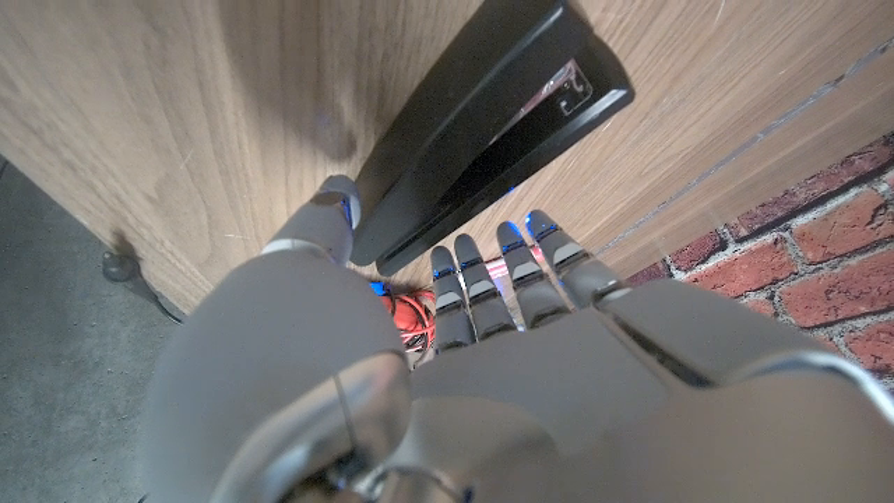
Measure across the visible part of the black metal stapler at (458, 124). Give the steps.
Real span: about 5.9 cm
Opposite edges: (423, 78), (508, 191)
Span in the image = sqrt((508 - 423)^2 + (191 - 78)^2) = 141 px
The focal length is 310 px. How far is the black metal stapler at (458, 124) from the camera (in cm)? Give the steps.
Depth = focal length * real span / span in the image = 310 * 5.9 / 141 = 13.0 cm
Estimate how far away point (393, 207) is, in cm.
14.7
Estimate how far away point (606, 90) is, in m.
0.119
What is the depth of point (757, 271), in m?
0.477
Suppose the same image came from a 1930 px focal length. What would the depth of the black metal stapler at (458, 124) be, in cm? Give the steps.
Depth = focal length * real span / span in the image = 1930 * 5.9 / 141 = 80.8 cm
